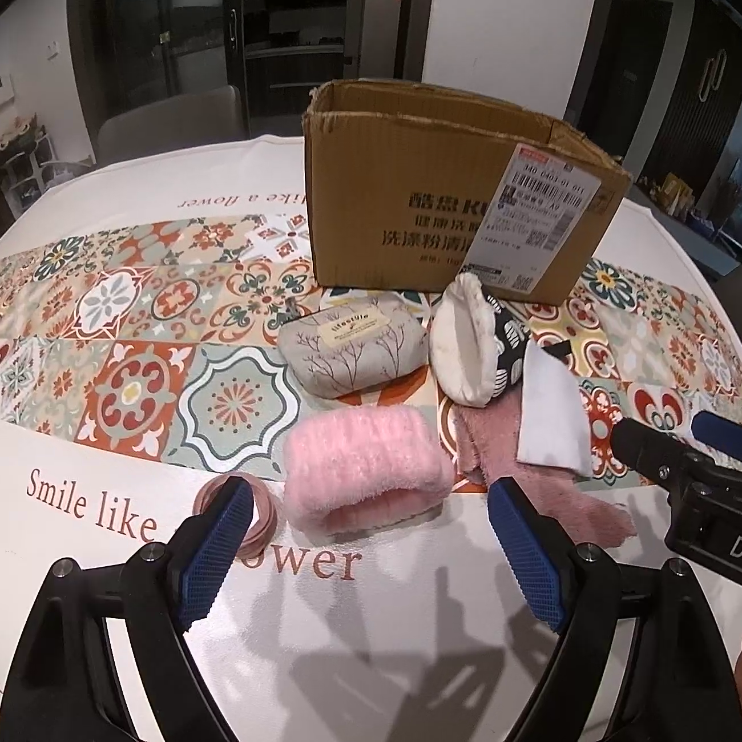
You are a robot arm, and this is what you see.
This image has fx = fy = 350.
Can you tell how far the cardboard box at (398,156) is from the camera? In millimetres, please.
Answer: Depth: 182 millimetres.
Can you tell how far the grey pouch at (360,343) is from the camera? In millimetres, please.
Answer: Depth: 225 millimetres.
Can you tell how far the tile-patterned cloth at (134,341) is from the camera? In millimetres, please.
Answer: Depth: 250 millimetres.
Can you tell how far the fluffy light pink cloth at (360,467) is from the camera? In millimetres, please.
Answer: Depth: 152 millimetres.
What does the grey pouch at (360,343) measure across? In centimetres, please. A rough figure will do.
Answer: 9 centimetres wide.
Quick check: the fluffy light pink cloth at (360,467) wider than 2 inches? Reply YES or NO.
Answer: YES.
